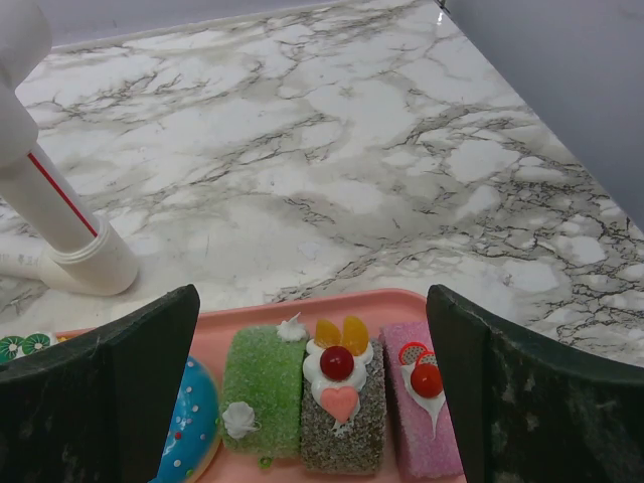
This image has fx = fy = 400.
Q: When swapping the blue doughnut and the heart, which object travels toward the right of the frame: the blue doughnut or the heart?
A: the blue doughnut
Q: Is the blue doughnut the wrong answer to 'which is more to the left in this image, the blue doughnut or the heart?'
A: no
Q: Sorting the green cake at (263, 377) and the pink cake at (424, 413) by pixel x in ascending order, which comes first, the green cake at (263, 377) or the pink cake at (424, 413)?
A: the green cake
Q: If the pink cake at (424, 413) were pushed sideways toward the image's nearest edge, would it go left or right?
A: right
